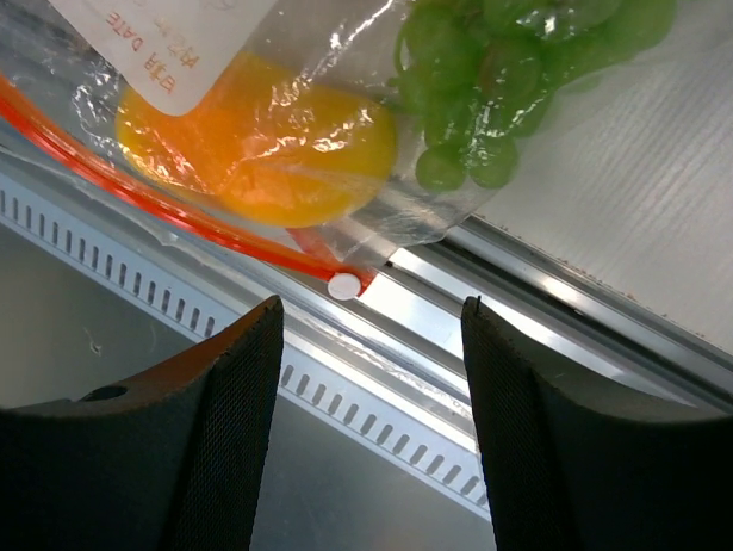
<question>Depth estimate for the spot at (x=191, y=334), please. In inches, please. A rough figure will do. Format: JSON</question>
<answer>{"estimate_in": 12}</answer>
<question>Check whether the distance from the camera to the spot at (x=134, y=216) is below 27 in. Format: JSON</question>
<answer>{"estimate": true}</answer>
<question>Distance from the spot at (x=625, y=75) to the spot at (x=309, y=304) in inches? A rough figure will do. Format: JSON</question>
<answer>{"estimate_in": 7}</answer>
